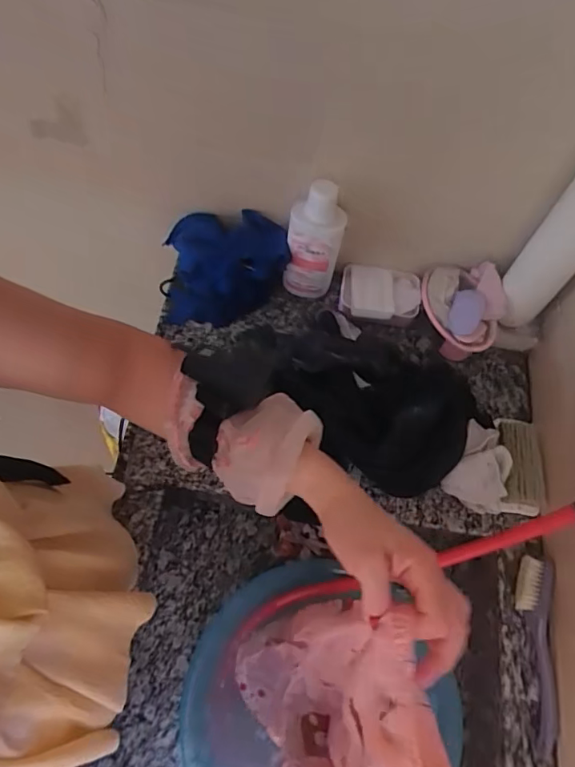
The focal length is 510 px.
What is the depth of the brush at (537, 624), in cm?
63.3
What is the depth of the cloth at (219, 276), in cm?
81.6
